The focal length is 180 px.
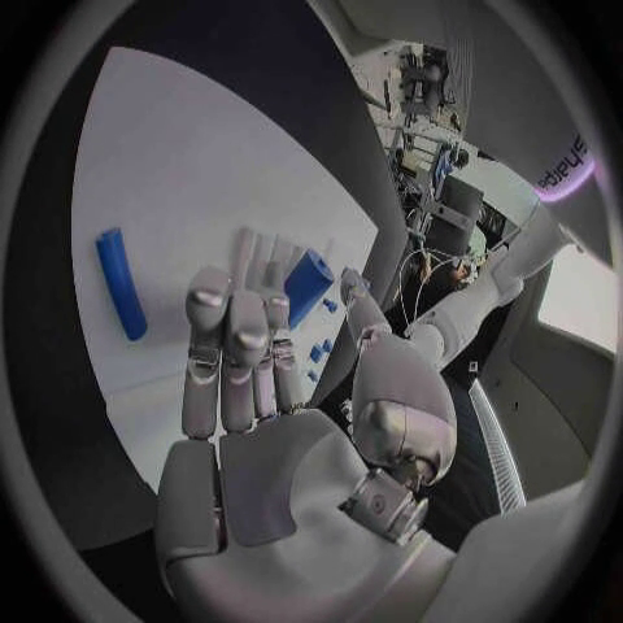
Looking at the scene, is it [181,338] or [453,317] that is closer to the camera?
[181,338]

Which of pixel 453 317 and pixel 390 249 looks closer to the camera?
pixel 453 317

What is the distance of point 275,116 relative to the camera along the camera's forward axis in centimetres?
9.8

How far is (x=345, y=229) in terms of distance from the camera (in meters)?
0.23

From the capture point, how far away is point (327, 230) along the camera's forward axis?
200 mm

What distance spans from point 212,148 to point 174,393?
0.526 ft

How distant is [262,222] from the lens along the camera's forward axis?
0.13 metres

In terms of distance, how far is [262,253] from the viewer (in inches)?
5.79

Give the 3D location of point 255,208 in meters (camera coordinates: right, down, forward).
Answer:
(-0.040, -0.063, 0.123)

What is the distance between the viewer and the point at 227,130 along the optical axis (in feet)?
0.27

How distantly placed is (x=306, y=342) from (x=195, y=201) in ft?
0.73

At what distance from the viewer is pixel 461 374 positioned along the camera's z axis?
1.70 m

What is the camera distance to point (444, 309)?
343 mm

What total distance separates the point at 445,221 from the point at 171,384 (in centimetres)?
142.4

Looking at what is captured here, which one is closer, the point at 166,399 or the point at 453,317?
the point at 166,399

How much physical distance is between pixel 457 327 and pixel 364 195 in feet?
1.04

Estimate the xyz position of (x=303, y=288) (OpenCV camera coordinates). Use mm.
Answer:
(-4, -16, 161)
